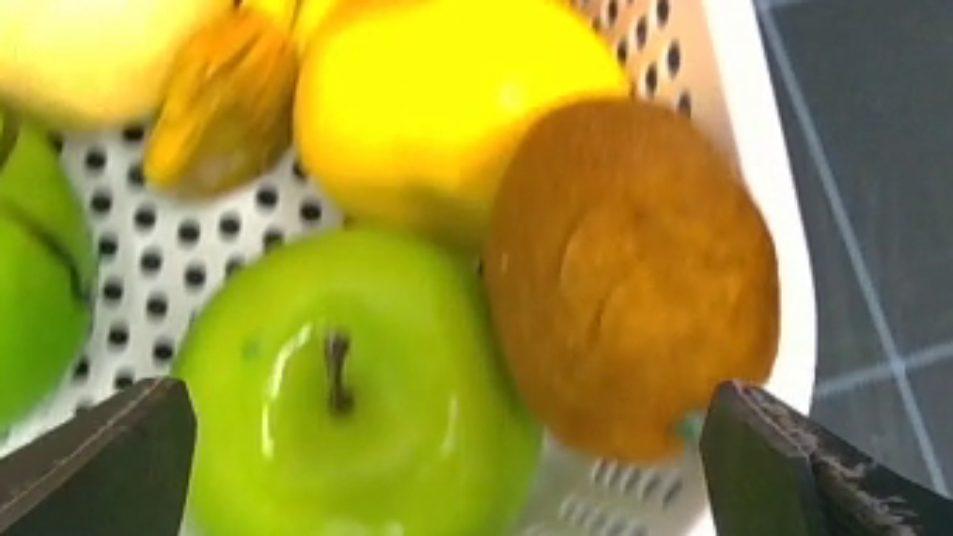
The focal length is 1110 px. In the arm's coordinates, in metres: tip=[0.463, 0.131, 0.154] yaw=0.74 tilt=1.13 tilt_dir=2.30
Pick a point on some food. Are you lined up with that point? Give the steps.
Food: pixel (367, 444)
Spot straight below the gripper: (442, 465)
Offset right in the image ≈ -0.014 m
Offset up in the image ≈ 0.004 m
Image right, in the arm's axes = (cos(yaw), sin(yaw)) = (cos(0.74), sin(0.74)) = (0.738, 0.674)
Image up, in the arm's axes = (-sin(yaw), cos(yaw)) = (-0.674, 0.738)
Move = offset right × image right + offset up × image up = -0.014 × (0.738, 0.674) + 0.004 × (-0.674, 0.738) = (-0.013, -0.006) m
New position = tip + move = (0.463, 0.131) + (-0.013, -0.006) = (0.450, 0.125) m
Length of the move = √((-0.013)² + (-0.006)²) = 0.014 m
Lined up (within 0.02 m)? 0.014 < 0.02, so yes
